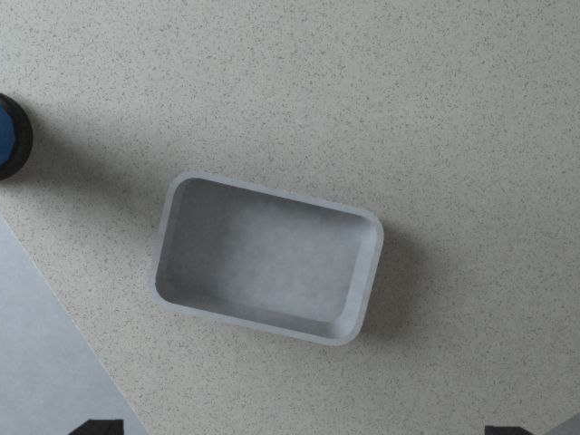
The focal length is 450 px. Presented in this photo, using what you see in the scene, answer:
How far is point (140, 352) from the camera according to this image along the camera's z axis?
0.460 m

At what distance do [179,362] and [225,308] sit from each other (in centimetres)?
8.9

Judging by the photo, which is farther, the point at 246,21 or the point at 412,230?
the point at 412,230

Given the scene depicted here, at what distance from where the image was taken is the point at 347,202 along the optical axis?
18.28 inches

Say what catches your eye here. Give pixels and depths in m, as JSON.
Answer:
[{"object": "bin", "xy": [265, 258], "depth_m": 0.459}]

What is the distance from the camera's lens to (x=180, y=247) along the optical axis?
452 millimetres

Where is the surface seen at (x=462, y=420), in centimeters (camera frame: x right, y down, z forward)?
(18.1, 21.4, 49.2)

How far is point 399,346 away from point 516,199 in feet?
0.628

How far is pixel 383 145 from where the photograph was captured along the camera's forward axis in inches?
18.22

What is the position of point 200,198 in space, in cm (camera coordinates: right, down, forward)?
(-9.0, -2.0, 45.0)

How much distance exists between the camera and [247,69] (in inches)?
17.58

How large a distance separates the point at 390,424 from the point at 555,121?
0.353 metres

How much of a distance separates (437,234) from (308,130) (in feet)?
0.552

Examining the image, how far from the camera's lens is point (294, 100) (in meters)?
0.452

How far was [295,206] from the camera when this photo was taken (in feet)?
1.501

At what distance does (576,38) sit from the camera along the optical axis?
0.470 meters
